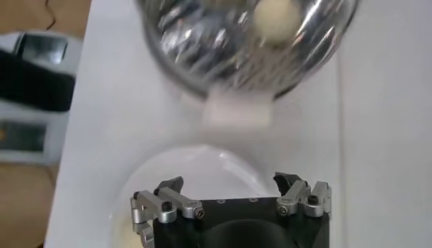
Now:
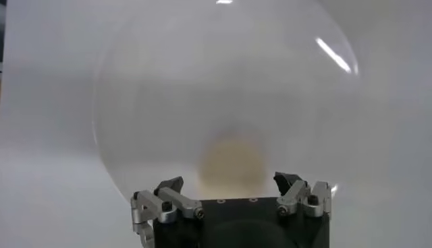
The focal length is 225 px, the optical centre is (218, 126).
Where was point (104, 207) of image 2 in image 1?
out of view
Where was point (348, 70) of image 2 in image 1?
hidden
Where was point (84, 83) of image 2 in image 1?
[99, 218]
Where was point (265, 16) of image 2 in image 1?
[208, 175]
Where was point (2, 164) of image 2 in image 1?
out of view
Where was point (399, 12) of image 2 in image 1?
[290, 164]
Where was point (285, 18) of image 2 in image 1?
[220, 176]
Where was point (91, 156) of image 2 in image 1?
out of view
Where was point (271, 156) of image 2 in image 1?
out of view
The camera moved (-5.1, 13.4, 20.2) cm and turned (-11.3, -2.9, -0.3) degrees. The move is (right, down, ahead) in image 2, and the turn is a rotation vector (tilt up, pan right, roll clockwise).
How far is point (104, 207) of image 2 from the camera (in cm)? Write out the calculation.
In image 1: out of view, so can't triangulate
Estimated depth ≈ 24.8 cm
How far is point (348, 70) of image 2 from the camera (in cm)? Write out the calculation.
In image 1: hidden, so can't triangulate
Estimated depth ≈ 27.1 cm
